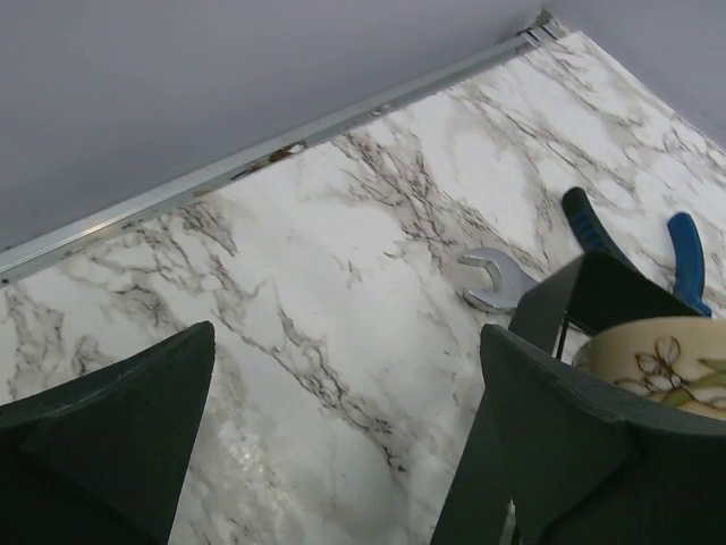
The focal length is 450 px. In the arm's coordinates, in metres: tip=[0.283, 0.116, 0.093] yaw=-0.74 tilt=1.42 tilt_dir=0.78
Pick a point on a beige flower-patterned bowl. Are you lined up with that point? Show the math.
Beige flower-patterned bowl: pixel (669, 360)
Going straight down, the gripper lands at: (301, 397)
Gap right in the image ≈ 0.122 m
Gap up in the image ≈ -0.003 m
Image right, in the arm's axes = (cos(yaw), sin(yaw)) = (cos(-0.74), sin(-0.74)) = (0.738, -0.674)
Image up, in the arm's axes = (-sin(yaw), cos(yaw)) = (0.674, 0.738)
Move = gap right · image right + gap up · image up = 0.122 · (0.738, -0.674) + (-0.003) · (0.674, 0.738) = (0.088, -0.084) m
Goal = tip + move = (0.283, 0.116) + (0.088, -0.084) = (0.371, 0.032) m
Distance to move = √(0.088² + (-0.084)²) = 0.122 m
Lined up (within 0.02 m)? 0.122 ≥ 0.02, so no
